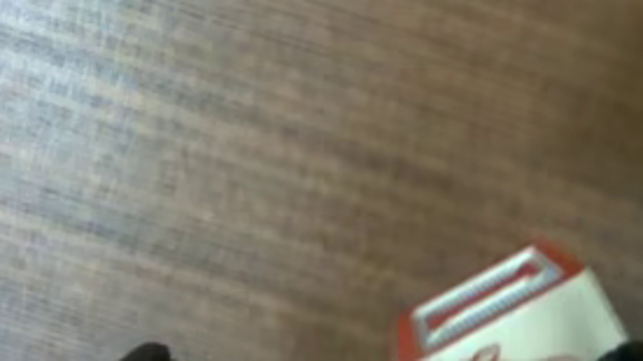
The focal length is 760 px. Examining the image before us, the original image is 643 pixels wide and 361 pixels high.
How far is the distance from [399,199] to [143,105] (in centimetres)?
4.8

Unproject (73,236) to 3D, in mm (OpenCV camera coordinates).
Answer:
(-43, 10, 140)

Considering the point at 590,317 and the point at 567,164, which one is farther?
the point at 567,164

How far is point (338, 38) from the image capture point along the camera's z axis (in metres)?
0.135

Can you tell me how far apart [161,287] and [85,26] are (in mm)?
48

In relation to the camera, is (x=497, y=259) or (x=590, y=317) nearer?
(x=590, y=317)

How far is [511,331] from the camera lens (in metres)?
0.104

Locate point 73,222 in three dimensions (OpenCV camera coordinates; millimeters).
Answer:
(-43, 7, 140)

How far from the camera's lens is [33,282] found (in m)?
0.141

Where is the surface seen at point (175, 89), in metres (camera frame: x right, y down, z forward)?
(-0.026, -0.016, 0.137)

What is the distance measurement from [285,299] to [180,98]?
0.040 metres

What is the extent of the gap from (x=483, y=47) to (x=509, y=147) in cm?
1.8

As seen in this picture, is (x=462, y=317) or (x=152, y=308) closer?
(x=462, y=317)

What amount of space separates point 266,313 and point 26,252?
4.4 cm

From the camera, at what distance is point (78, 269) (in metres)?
0.140

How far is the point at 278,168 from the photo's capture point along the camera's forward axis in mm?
137

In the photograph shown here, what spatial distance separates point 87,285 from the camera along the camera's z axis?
140 millimetres

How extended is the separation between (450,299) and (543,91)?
0.039 metres

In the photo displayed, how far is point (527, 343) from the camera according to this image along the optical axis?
0.103 m

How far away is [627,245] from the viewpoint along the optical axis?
0.427ft

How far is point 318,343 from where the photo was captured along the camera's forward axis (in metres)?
0.138
